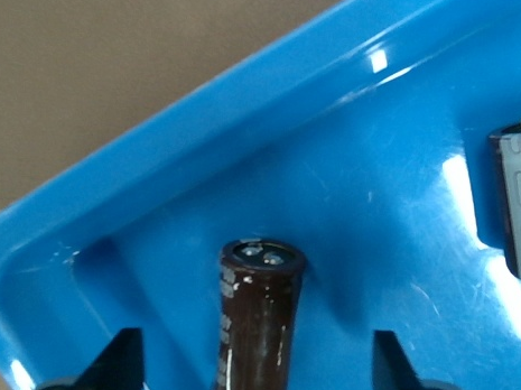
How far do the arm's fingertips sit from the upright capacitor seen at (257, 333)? About 33 millimeters
